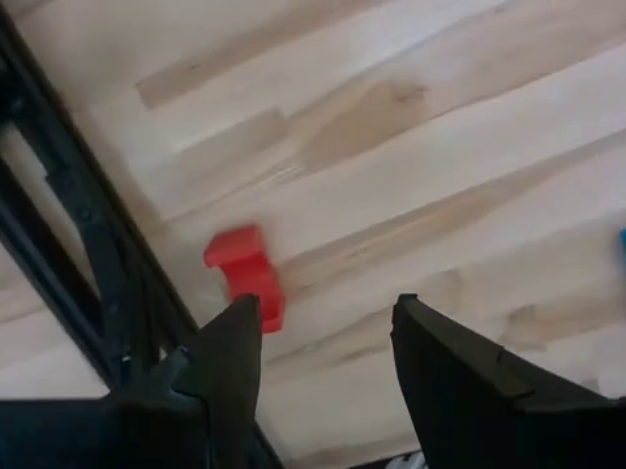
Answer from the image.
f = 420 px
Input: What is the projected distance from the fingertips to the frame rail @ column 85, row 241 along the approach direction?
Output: 5.0 inches
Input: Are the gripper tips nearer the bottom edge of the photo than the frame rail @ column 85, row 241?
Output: Yes
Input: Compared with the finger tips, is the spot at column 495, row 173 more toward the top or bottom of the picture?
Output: Top
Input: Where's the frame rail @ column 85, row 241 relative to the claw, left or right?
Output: Left
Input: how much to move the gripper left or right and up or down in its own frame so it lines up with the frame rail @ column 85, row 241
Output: Left: 5.0 inches, down: 1.1 inches
